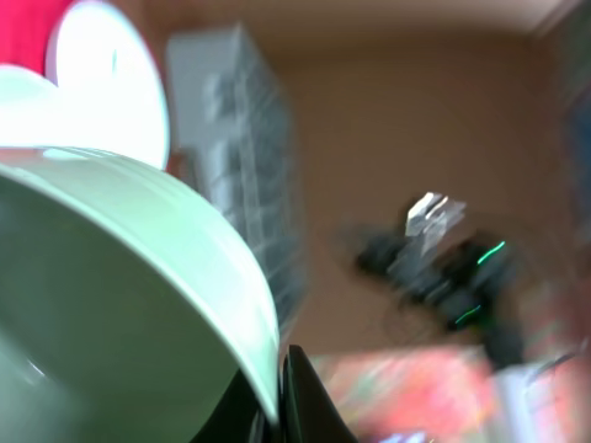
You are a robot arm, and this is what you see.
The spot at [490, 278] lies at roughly 0.518 metres from the camera.
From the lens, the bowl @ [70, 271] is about 0.130 metres away.
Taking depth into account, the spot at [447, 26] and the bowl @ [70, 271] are 1.001 metres apart.
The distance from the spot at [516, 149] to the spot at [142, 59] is 0.876 metres.
